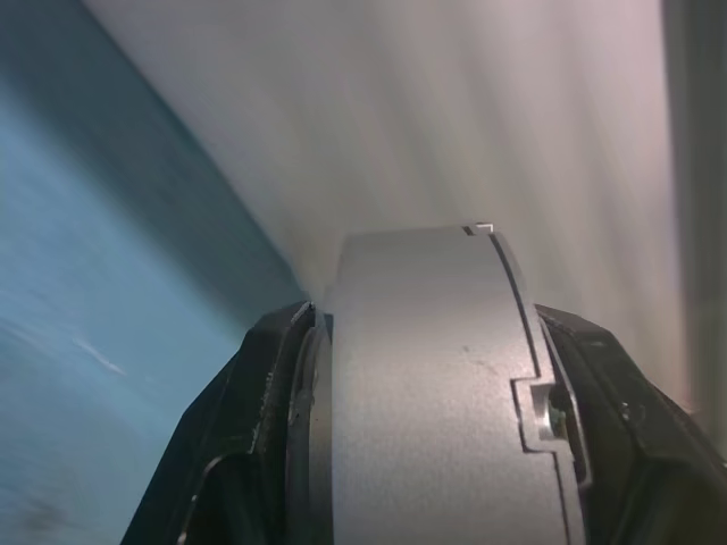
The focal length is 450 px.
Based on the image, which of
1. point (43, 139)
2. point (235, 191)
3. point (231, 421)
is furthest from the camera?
point (235, 191)

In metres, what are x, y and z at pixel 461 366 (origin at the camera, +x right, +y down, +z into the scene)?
(0.015, 0.014, 0.068)

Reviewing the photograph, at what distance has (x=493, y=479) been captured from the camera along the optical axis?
60 mm

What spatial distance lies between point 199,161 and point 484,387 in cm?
40.0

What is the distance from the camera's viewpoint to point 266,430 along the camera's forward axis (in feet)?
0.197

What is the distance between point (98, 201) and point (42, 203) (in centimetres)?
4.2

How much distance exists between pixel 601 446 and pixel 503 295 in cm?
2.7

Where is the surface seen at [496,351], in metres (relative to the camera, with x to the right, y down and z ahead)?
(0.020, 0.012, 0.069)

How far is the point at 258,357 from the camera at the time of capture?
72 mm

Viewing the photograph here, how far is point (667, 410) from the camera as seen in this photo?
0.061 metres

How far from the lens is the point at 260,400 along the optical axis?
0.063 m

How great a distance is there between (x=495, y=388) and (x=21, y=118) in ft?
0.854

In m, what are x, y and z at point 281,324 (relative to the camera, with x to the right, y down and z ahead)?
(-0.015, 0.009, 0.079)

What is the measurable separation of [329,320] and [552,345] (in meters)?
0.037

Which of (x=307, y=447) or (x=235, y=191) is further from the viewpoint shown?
(x=235, y=191)

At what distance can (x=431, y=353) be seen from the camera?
0.069 m

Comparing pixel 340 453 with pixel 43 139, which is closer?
pixel 340 453

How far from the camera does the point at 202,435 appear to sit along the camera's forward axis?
0.200 feet

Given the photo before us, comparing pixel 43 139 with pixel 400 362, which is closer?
pixel 400 362

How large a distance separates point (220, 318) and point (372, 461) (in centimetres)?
26.8

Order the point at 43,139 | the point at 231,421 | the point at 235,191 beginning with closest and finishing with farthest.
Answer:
1. the point at 231,421
2. the point at 43,139
3. the point at 235,191

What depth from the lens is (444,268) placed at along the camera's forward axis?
0.079 metres

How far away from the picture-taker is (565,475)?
6.0 cm
